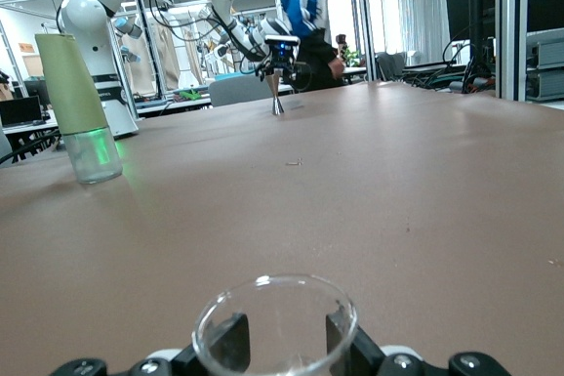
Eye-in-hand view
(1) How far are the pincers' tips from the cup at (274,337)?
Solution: 1.3 cm
